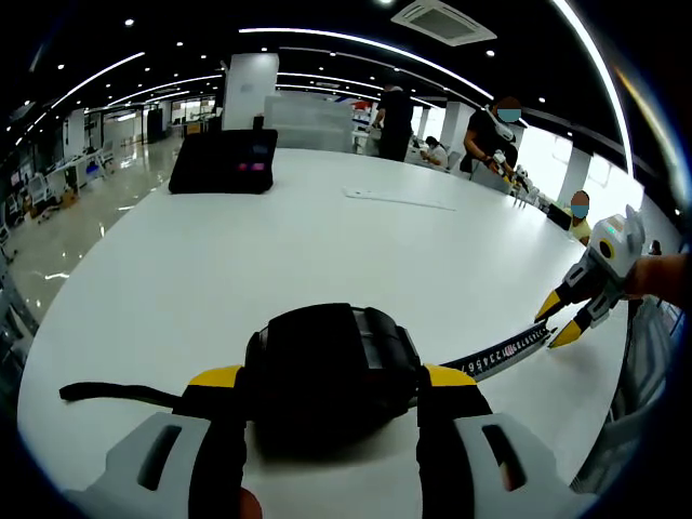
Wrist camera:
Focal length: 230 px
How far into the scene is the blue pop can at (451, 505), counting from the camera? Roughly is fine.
The camera can't see the blue pop can from here.

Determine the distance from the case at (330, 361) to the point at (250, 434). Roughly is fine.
About 0.10 m, straight-line.

